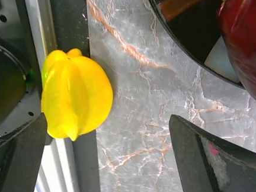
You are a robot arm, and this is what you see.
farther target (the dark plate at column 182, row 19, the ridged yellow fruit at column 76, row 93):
the ridged yellow fruit
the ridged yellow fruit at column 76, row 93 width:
0.059 m
